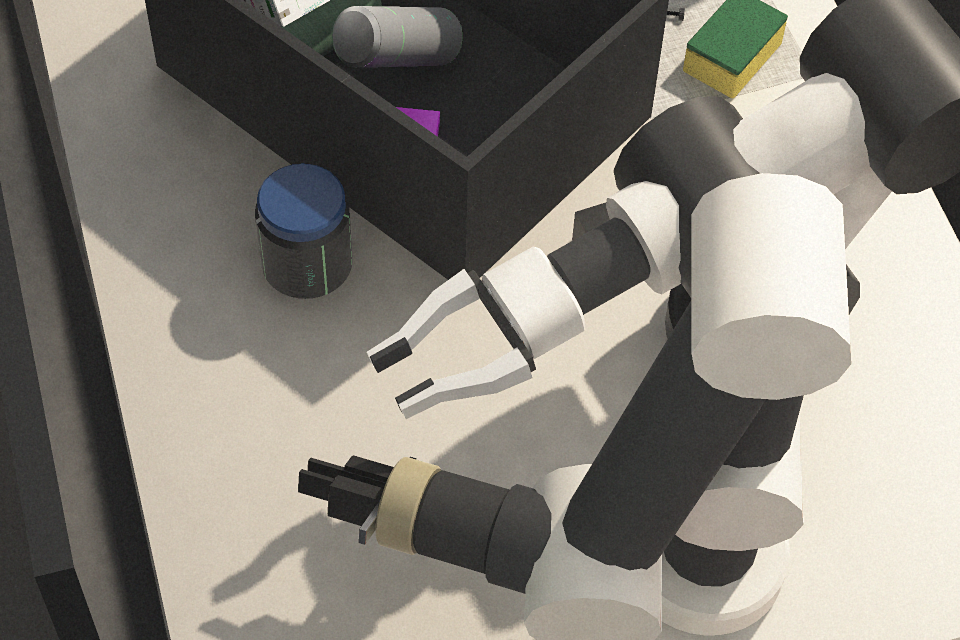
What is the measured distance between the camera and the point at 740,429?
4.041 feet

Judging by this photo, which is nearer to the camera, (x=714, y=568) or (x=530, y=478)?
(x=714, y=568)

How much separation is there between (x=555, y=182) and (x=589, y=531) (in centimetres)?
43.9

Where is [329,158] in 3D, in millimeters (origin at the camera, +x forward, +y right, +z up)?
(1655, -130, 140)

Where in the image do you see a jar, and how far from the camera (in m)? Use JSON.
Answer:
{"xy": [304, 231], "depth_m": 1.557}

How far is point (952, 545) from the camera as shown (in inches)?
59.95

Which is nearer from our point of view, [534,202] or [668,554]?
[668,554]

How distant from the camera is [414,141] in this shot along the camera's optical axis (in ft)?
5.02

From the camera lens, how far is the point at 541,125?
1565mm

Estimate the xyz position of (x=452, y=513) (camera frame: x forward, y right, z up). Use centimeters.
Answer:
(136.6, -2.0, -13.8)

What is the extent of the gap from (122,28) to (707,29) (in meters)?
0.55

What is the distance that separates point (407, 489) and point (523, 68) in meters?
0.55

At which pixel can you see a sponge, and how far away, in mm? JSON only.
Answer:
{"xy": [734, 44], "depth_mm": 1753}

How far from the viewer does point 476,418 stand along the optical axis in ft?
5.17

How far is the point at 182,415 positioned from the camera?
1.57 metres

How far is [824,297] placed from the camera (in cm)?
113.3

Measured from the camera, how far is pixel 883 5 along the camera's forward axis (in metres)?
1.40

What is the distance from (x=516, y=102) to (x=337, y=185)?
248 millimetres

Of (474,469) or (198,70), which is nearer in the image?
(474,469)
